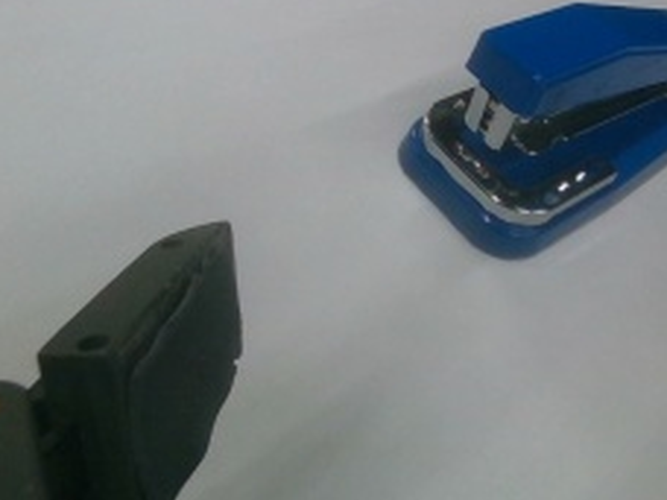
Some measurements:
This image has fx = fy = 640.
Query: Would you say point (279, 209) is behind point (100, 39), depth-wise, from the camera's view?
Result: No
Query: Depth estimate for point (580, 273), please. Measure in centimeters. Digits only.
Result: 18.8
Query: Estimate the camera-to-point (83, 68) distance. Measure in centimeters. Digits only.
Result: 21.5
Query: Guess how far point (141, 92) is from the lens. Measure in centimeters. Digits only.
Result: 21.2
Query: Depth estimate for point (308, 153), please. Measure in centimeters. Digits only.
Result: 20.5
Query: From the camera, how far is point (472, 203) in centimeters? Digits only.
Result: 18.7
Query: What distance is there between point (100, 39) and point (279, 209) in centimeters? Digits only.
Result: 9.4
